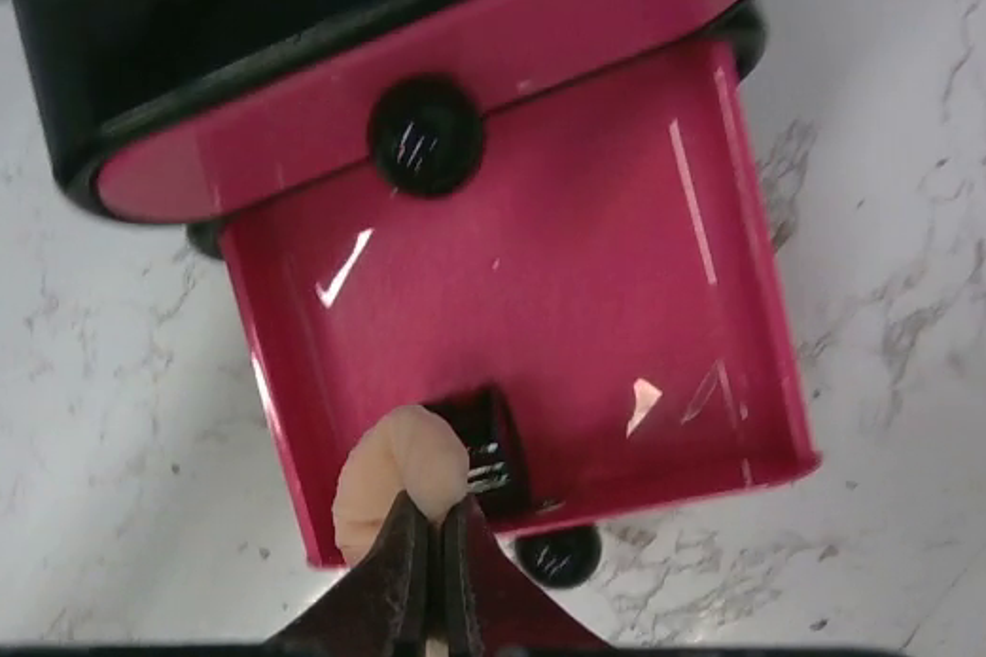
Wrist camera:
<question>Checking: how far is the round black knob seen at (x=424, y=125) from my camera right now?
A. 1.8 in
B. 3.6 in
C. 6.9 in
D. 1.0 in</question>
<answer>C</answer>
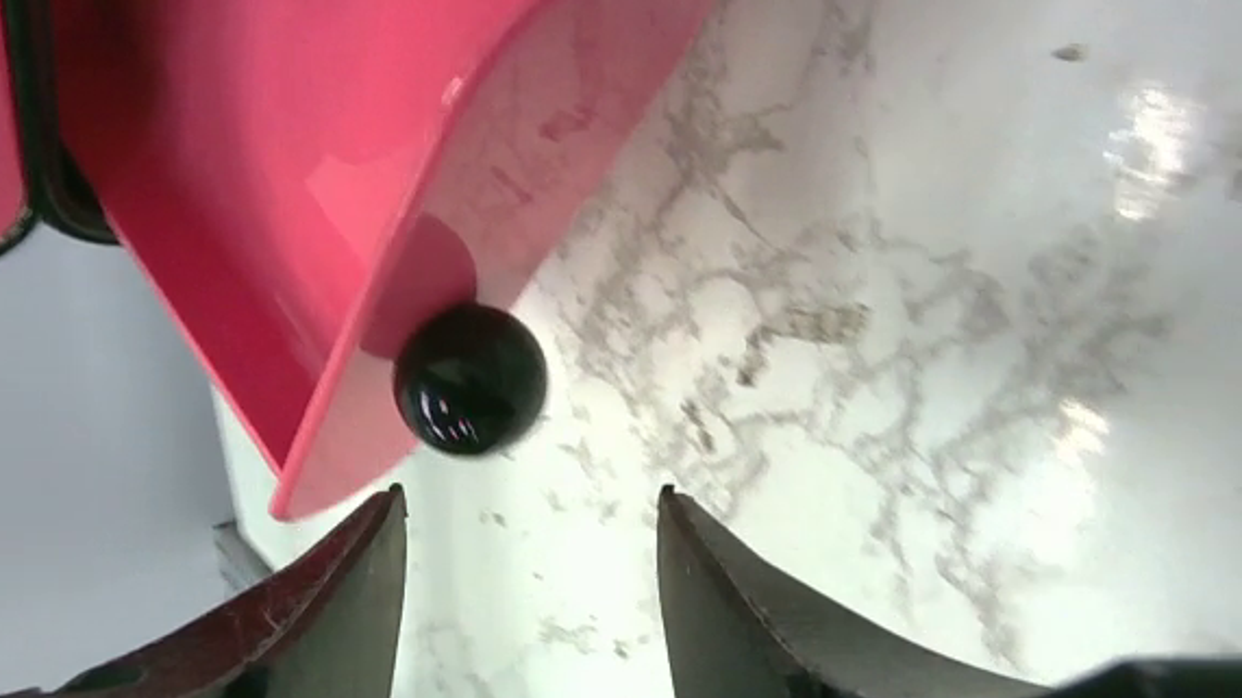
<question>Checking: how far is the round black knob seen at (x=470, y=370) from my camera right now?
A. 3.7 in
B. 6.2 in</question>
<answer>B</answer>
